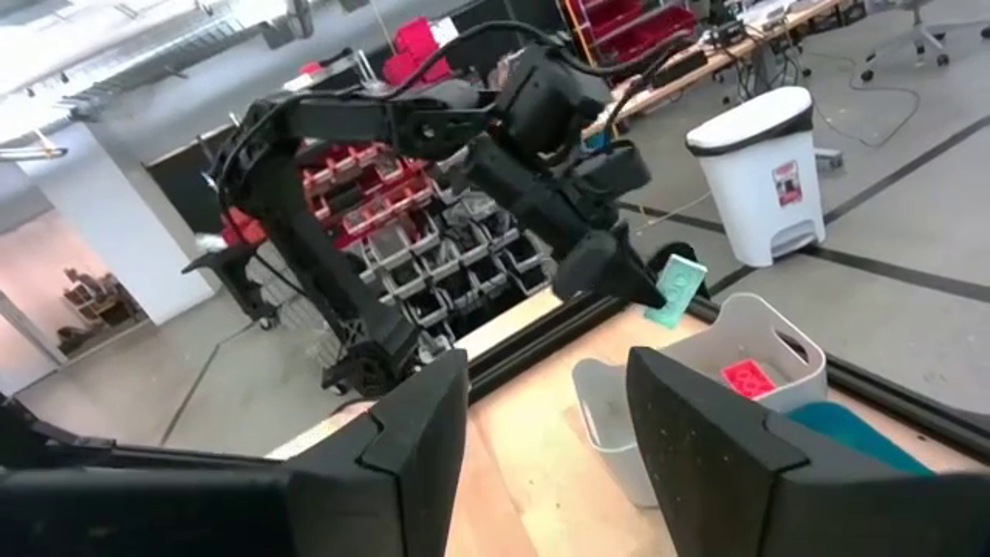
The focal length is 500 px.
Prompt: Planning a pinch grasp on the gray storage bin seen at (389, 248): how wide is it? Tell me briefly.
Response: Close to 18.4 centimetres.

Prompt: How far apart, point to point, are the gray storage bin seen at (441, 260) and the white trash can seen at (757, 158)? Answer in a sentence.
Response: It's about 136.5 centimetres.

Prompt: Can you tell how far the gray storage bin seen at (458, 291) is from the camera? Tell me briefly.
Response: Depth: 238.0 centimetres.

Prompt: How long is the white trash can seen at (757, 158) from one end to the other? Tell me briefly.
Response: Around 63.5 centimetres long.

